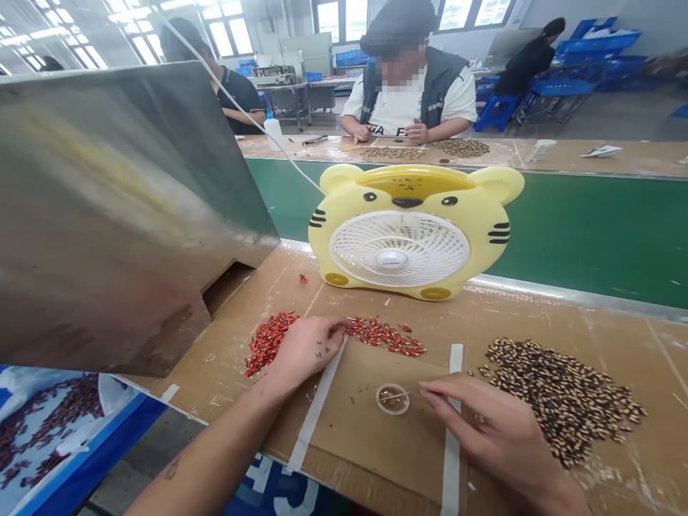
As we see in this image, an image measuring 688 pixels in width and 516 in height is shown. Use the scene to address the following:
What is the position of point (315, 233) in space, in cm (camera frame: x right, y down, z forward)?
(-4.3, -4.7, 32.5)

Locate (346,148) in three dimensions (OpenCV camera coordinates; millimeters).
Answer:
(7, -664, 1025)

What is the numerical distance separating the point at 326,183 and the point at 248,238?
239 mm

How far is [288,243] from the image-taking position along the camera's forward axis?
0.552 meters

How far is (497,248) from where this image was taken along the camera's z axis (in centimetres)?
29.0

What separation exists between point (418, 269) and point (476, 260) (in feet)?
0.230

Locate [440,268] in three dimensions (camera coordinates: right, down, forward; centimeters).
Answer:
(13.2, 1.9, 32.5)

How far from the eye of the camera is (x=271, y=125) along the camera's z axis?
36.52 inches

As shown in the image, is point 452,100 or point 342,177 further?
point 452,100

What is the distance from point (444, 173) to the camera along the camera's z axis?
0.228 meters

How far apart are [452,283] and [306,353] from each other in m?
0.250

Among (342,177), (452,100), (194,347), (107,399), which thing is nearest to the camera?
(342,177)

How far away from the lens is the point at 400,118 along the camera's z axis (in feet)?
3.412

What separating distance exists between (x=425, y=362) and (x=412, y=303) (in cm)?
12.0

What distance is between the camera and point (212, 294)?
44.5 cm

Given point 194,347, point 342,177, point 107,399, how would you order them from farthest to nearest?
point 107,399, point 194,347, point 342,177

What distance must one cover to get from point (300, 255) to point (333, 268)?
0.156 metres

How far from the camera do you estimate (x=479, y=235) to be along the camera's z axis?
0.277m

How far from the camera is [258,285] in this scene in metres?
0.455

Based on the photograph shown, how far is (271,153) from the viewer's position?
965 millimetres

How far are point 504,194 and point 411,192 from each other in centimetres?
9.0
